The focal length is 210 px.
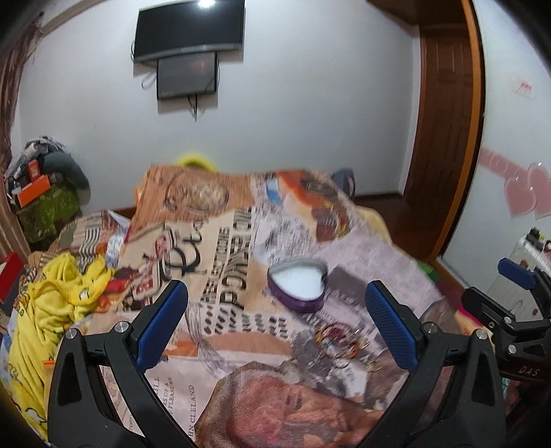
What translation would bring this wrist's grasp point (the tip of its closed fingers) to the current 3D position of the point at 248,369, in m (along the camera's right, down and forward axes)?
(-0.030, 0.122, 0.054)

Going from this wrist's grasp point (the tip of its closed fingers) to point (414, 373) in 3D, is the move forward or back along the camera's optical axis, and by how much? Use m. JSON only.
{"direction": "back", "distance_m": 0.087}

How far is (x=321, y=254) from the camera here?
41.7 cm

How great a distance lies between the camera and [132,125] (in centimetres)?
108.5

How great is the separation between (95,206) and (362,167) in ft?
7.728

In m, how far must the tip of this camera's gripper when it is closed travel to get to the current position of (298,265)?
0.241

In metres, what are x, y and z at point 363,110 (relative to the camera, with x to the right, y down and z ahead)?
(0.749, -0.949, 1.520)

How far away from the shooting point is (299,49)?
1.141m

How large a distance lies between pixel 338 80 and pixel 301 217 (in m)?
1.414

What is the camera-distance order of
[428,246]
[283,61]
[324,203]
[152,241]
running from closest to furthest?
[152,241]
[324,203]
[283,61]
[428,246]

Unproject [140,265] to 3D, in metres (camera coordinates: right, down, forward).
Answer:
(-0.351, 0.112, 0.459)

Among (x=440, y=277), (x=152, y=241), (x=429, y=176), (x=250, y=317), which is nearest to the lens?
(x=250, y=317)

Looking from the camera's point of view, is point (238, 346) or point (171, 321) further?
point (238, 346)

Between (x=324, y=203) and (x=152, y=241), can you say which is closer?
(x=152, y=241)

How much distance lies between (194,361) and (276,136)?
1.491 metres

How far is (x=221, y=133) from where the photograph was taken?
1.330 metres

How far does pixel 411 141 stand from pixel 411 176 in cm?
37.5

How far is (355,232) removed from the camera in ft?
1.625

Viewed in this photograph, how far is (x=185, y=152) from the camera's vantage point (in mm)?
1316

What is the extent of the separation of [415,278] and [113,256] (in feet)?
2.627

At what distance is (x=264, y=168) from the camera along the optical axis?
5.093 ft

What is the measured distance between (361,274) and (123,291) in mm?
509

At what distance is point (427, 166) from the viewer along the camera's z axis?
1629 mm

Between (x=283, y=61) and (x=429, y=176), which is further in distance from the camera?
(x=429, y=176)

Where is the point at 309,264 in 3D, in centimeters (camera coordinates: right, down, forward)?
(5.8, 7.4, 36.5)

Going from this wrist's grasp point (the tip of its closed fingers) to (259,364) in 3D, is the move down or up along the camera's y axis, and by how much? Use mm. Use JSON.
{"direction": "down", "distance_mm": 122}

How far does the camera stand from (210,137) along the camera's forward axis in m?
1.323
